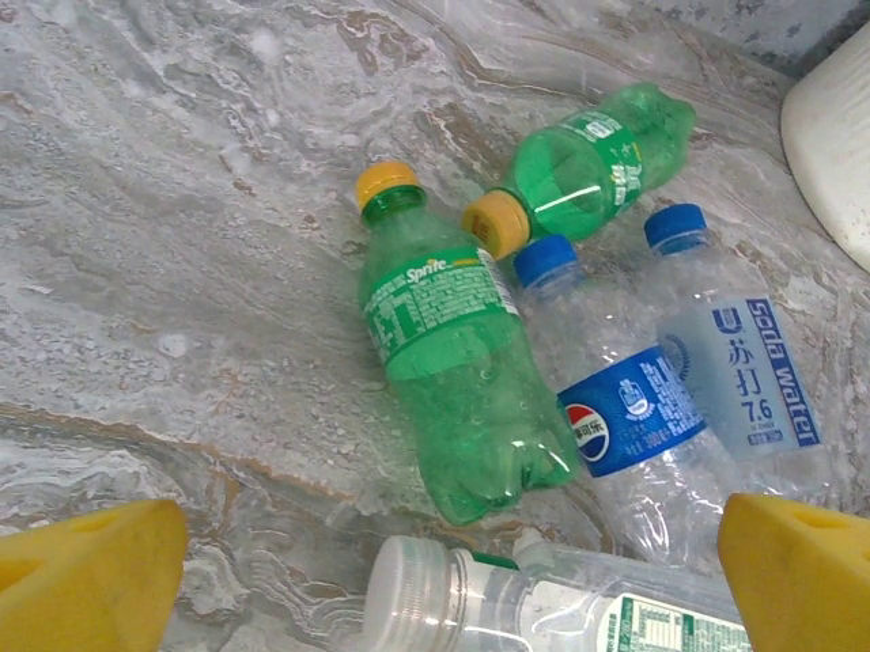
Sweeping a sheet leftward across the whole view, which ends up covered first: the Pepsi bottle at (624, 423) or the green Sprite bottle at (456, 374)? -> the Pepsi bottle
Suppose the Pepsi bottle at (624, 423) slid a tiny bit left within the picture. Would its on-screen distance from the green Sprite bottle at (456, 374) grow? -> no
